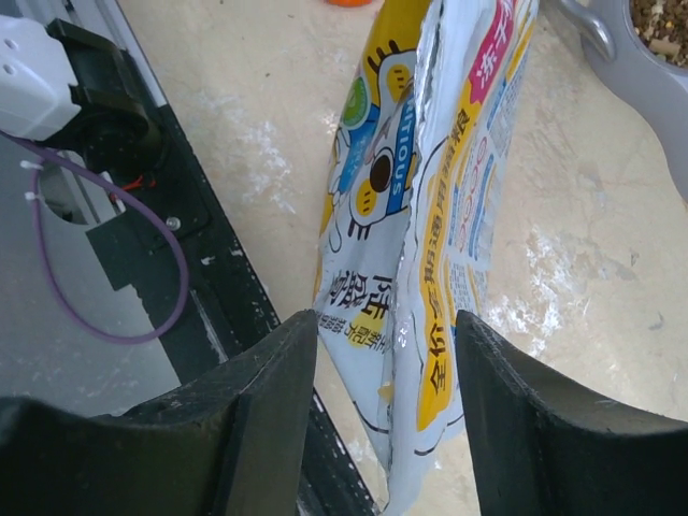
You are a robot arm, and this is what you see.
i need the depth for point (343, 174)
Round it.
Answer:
approx. 35 cm
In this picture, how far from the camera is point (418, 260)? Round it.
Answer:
approx. 20 cm
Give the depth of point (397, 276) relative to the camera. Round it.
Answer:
approx. 18 cm
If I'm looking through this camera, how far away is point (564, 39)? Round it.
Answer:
approx. 47 cm
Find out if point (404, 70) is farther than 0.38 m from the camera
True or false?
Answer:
false
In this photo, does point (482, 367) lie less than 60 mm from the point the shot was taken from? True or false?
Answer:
false
